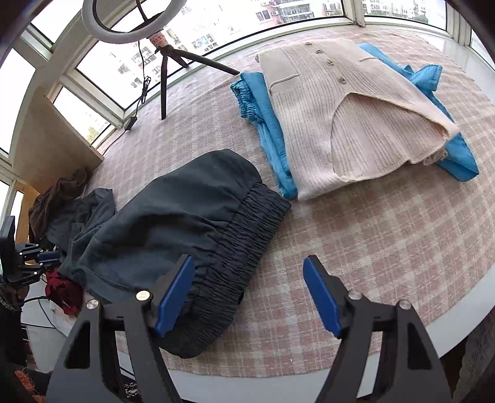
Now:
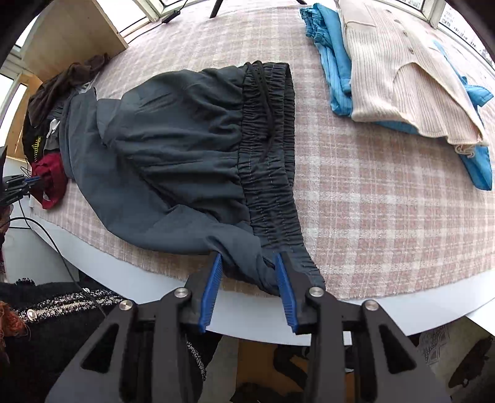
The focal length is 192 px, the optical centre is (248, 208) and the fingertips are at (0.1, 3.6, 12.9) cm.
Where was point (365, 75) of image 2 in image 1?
[298, 148]
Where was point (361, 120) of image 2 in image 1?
[309, 199]
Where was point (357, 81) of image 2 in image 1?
[292, 159]
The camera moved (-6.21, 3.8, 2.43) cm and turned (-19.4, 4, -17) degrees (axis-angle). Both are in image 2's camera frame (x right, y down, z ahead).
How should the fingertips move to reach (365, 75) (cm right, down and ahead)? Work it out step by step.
In image 1: (298, 148)
Lens distortion: too large to triangulate
Depth by eye: about 14.2 cm
Right of the camera: about 12.7 cm
Down from the camera: about -14.4 cm
Offset = (right, down, depth) - fingertips = (12.7, -14.4, 14.2) - (0.1, 3.6, 12.9) = (12.6, -18.0, 1.3) cm
Between the fingers? no
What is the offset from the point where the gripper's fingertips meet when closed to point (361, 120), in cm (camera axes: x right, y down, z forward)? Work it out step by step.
In image 1: (309, 199)
Lens distortion: too large to triangulate
Depth by eye: about 16.5 cm
Right of the camera: about 12.2 cm
Down from the camera: about -9.4 cm
Offset = (right, down, depth) - fingertips = (12.2, -9.4, 16.5) - (0.1, 3.6, 12.9) = (12.1, -13.0, 3.6) cm
Between the fingers? no
